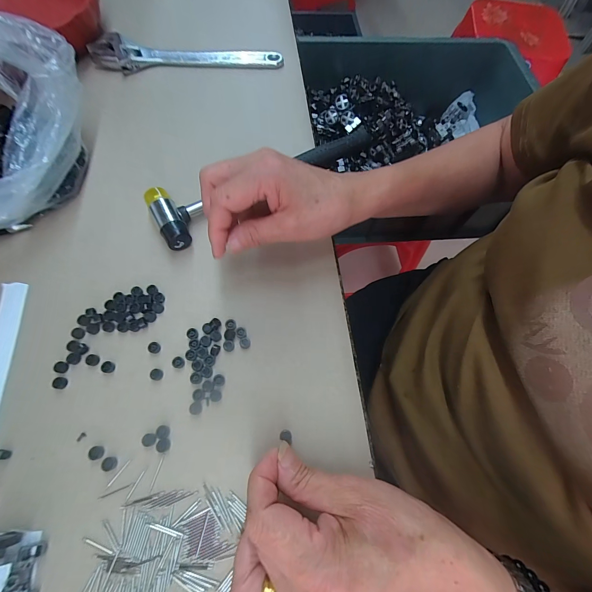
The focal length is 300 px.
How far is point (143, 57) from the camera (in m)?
0.374
